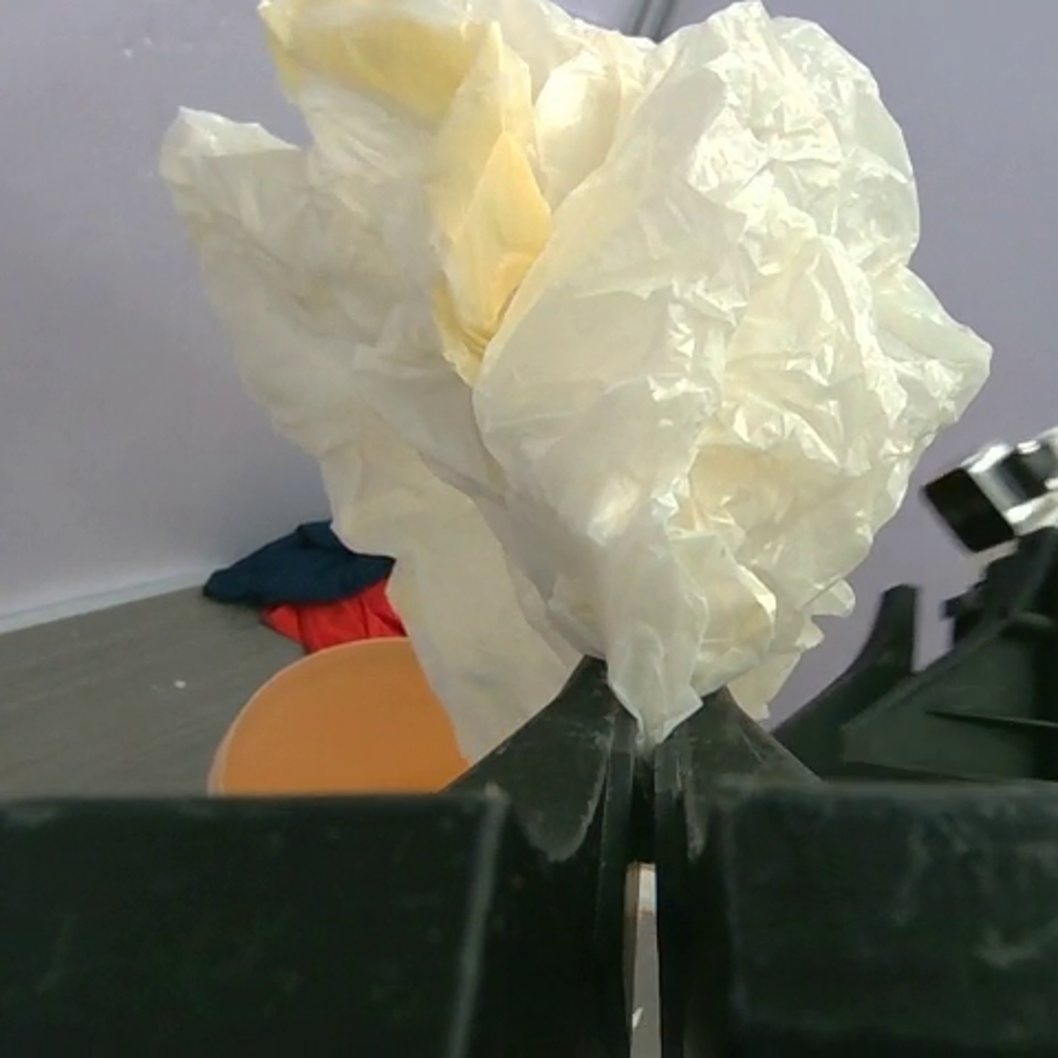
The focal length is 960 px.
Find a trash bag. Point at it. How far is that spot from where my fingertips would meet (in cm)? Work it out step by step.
Where the fingertips would meet: at (644, 649), depth ≈ 14.9 cm
Trash bag: at (605, 353), depth ≈ 10.2 cm
Ahead = object depth - fingertip depth = 10.2 - 14.9 = -4.7 cm
Right of the fingertips ≈ -0.3 cm
Down from the fingertips ≈ -3.7 cm
Total distance = √(ahead² + right² + down²) = √((-4.7)² + (-0.3)² + (-3.7)²) = 6.0 cm
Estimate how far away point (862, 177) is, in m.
0.122
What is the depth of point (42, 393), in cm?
69.5
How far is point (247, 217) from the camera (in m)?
0.131
